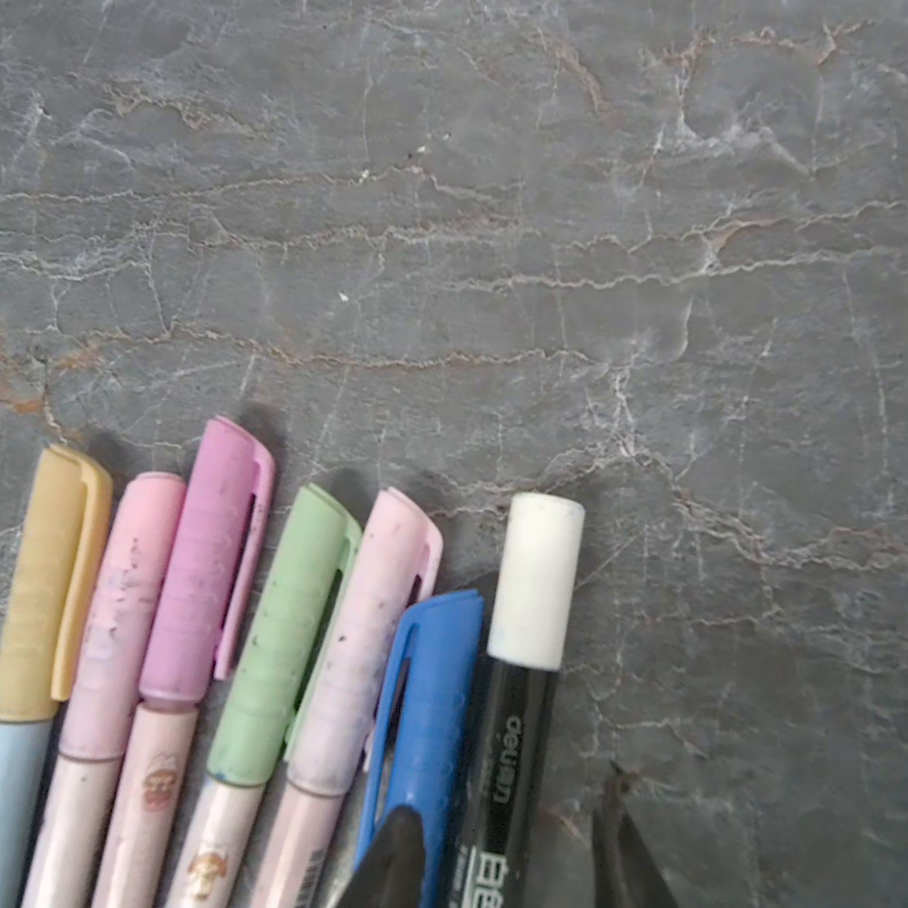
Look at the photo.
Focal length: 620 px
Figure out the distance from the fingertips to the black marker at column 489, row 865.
23 millimetres.

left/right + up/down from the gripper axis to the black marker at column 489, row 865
Left by 1 millimetre and down by 20 millimetres.

